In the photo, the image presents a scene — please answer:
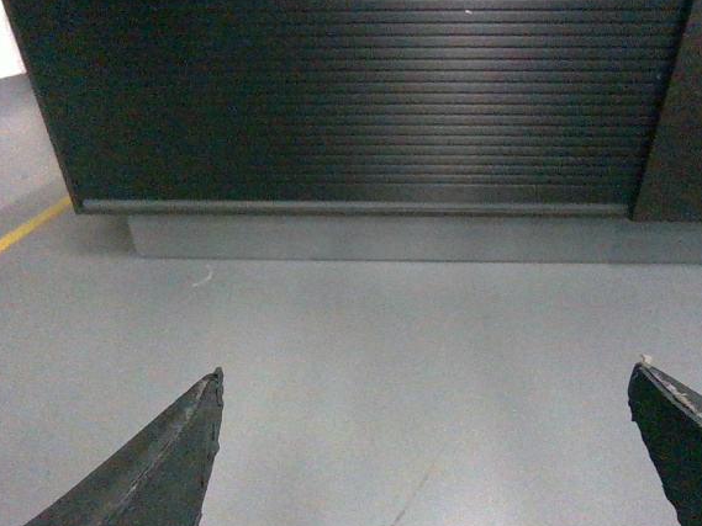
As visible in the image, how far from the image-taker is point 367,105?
41.01 inches

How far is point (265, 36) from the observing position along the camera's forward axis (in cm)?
99.3

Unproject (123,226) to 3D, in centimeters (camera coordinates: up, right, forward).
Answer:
(11.1, -67.9, 152.0)

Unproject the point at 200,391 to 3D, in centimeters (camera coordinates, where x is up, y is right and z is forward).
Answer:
(-2.4, -2.8, 9.2)

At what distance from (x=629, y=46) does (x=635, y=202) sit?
0.327 m

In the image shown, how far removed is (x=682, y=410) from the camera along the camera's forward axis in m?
0.080

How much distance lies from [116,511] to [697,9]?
3.836ft

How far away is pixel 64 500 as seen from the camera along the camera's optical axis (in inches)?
2.77

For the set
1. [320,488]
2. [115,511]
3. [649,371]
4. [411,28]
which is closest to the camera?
[115,511]

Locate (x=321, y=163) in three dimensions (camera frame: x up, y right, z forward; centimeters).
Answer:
(22.3, -6.4, 111.2)

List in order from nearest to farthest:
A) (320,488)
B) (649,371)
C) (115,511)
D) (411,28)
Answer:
(115,511), (649,371), (320,488), (411,28)

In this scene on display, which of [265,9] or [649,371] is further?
[265,9]

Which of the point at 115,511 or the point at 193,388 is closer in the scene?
the point at 115,511

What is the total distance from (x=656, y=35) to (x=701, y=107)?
0.593 ft

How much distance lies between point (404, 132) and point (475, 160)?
0.169 meters

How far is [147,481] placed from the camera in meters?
0.073

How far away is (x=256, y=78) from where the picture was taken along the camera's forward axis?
1034mm

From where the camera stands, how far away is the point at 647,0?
2.975ft

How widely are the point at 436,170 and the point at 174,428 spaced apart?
106.0 centimetres

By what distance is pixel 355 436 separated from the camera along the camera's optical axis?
2.588 ft

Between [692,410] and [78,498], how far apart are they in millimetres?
96

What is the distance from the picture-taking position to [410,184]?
1116 millimetres

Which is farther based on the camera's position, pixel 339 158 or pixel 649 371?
pixel 339 158
